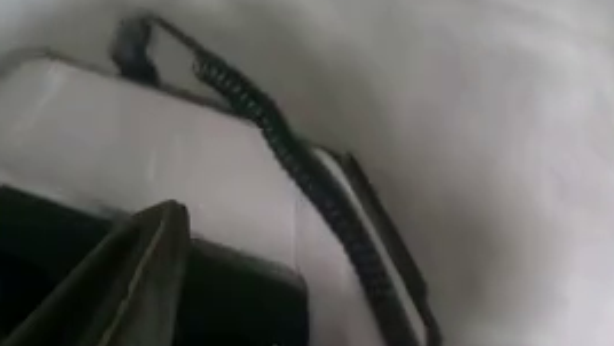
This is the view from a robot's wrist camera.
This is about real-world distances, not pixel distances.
The point at 461,182 to the point at 470,122, how far? 6.0 cm
depth of the point at 555,241 72.6 cm
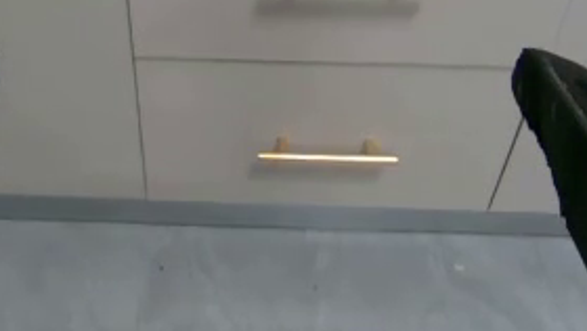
The point at 151,21 to the point at 466,130, how far? 39.1 cm
depth of the point at 66,250 83.2 cm
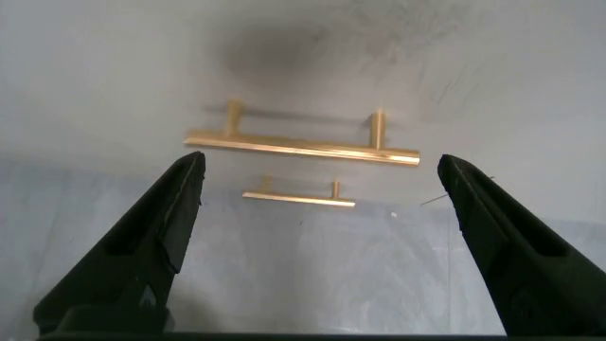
The point at 51,187 to the point at 172,226, how far? 69.9 cm
depth of the point at 357,189 48.0 cm
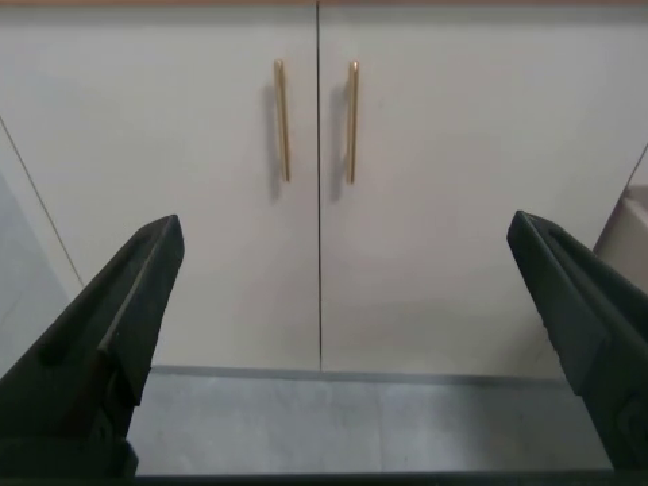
The point at 631,181 to the point at 226,254, how far? 57.7 cm
depth of the point at 172,155 56.7 cm
